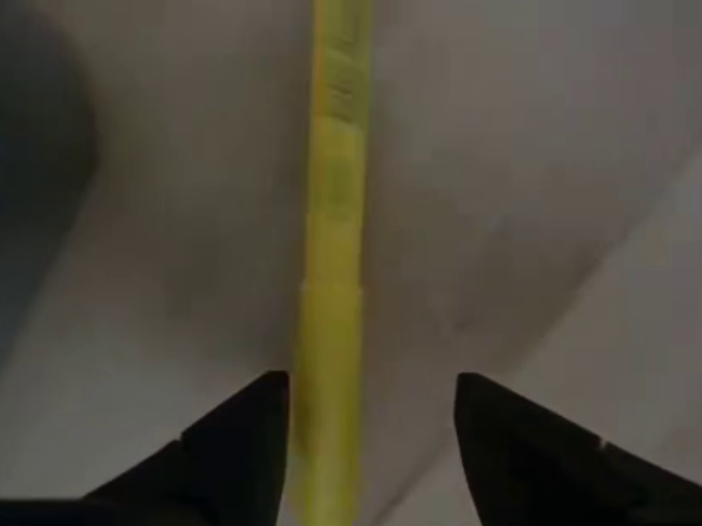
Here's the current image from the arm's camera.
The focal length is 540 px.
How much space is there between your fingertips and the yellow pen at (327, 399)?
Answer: around 1.0 centimeters
